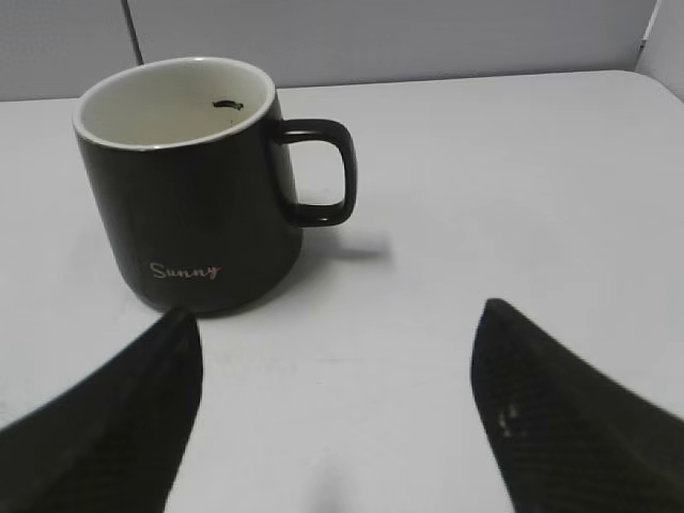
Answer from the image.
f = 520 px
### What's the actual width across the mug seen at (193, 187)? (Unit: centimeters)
11.0 cm

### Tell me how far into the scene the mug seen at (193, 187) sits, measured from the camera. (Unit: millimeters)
195 mm

